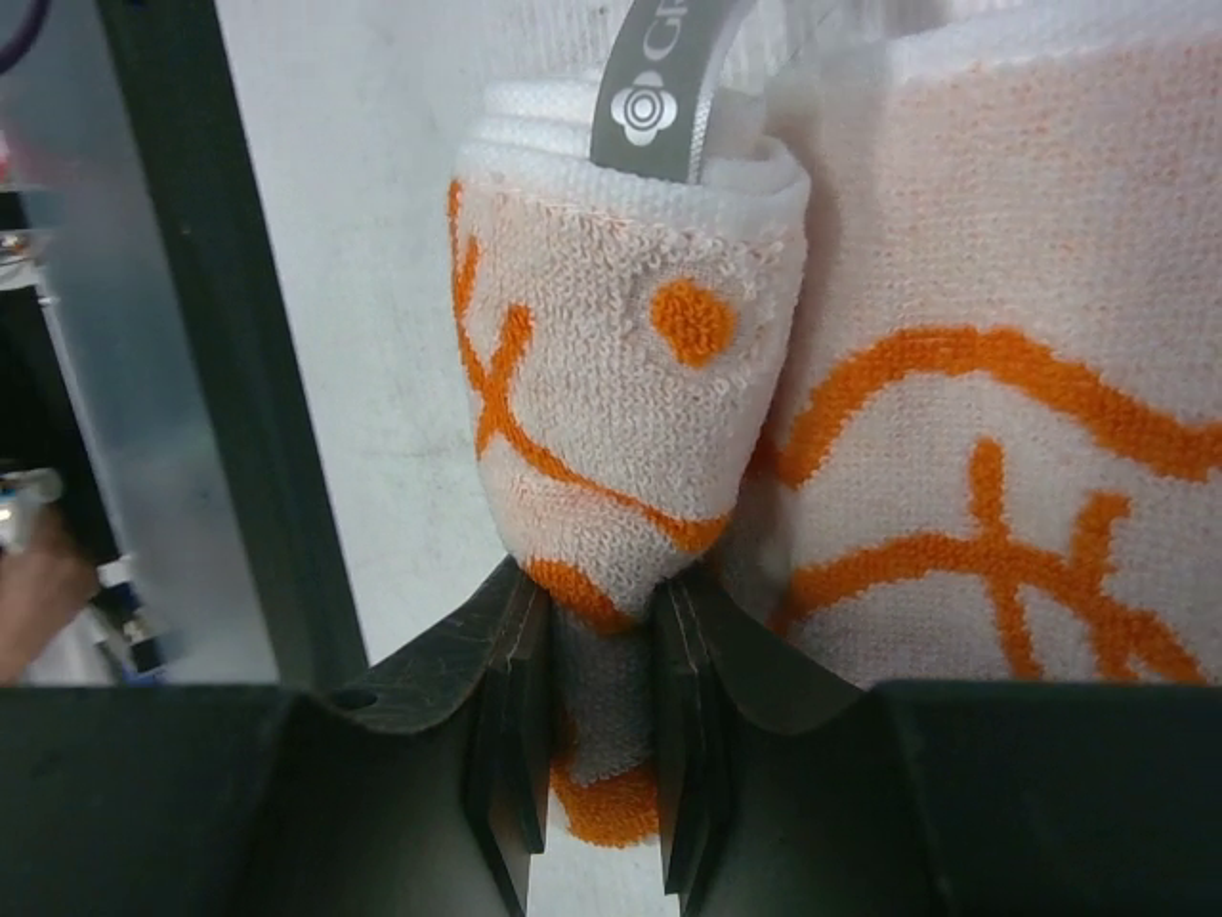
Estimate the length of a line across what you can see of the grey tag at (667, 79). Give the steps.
Actual size ≈ 1.3 cm
Endpoints: (608, 61), (712, 94)
Size in pixels = √((712 - 608)² + (94 - 61)²) = 109 px
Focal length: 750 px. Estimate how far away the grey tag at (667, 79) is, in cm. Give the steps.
Depth = focal length × actual size / size in pixels = 750 × 1.3 / 109 = 8.9 cm
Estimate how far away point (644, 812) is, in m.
0.122
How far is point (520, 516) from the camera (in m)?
0.111
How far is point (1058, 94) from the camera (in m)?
0.087
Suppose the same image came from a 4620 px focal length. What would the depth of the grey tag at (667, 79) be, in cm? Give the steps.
Depth = focal length × actual size / size in pixels = 4620 × 1.3 / 109 = 55.1 cm
